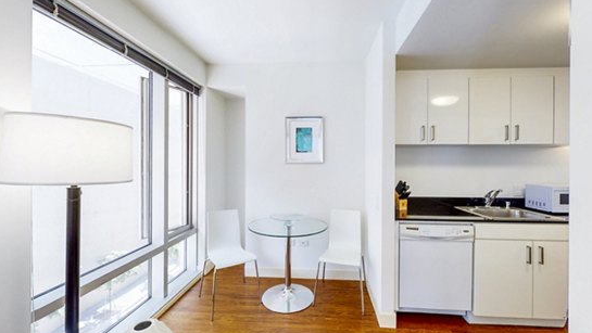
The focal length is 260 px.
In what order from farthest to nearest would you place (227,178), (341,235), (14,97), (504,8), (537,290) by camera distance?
(227,178), (341,235), (537,290), (504,8), (14,97)

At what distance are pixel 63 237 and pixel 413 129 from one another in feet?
9.03

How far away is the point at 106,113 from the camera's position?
2020 millimetres

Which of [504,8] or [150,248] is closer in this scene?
[504,8]

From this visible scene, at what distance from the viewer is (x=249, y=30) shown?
230 cm

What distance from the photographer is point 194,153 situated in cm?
313

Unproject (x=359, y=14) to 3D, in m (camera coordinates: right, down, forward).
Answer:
(0.49, -1.18, 2.01)

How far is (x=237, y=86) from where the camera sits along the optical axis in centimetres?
311

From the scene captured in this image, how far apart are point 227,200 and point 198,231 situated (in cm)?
68

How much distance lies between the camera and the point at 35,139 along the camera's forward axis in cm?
97

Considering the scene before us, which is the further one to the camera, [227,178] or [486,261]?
[227,178]

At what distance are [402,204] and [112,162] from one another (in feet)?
6.70

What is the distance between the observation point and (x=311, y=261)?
3023 millimetres

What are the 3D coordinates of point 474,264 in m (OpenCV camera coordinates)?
(1.44, 0.79, 2.09)

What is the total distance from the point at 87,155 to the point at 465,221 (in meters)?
2.46

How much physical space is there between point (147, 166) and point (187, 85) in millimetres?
956

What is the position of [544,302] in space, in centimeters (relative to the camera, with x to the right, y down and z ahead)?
(195, 107, 202)

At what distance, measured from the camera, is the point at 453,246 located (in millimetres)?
2112

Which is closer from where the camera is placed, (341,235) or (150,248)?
(150,248)

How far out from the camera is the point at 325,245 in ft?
9.85

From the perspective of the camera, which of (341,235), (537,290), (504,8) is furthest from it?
(341,235)

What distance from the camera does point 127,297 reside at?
2227 mm

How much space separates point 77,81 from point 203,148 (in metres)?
1.41
